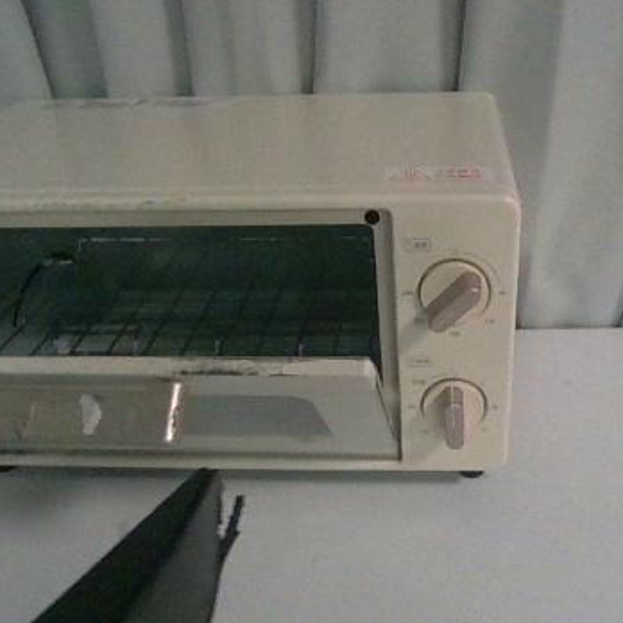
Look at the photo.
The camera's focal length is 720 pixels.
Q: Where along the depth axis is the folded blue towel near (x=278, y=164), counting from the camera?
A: No folded blue towel in view, so I can't say.
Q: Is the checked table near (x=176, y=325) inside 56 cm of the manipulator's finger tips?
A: I can't tell, because I don't see any checked table.
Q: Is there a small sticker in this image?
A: Yes
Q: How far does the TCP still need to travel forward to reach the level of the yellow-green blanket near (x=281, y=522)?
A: I don't see any yellow-green blanket in this image.
